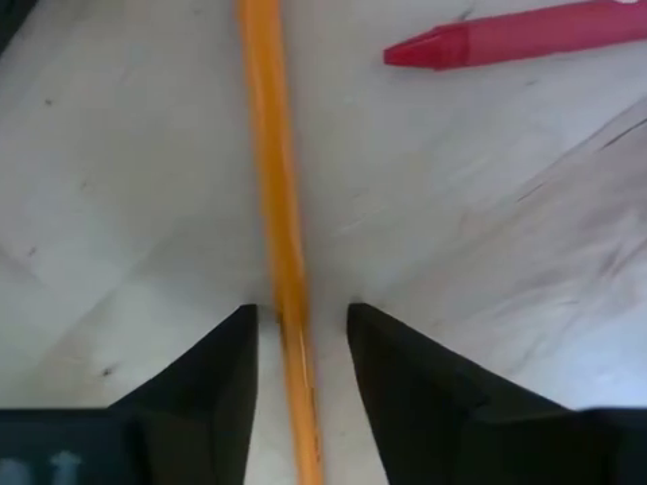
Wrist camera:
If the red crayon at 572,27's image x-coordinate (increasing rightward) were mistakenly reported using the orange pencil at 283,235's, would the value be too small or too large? too small
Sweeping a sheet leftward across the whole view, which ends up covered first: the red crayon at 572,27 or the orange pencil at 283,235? the red crayon
